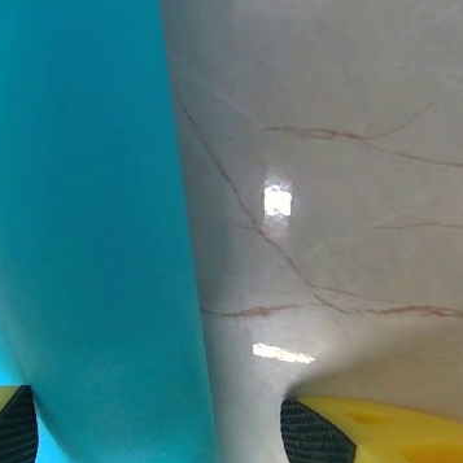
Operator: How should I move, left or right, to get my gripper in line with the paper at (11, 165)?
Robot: left
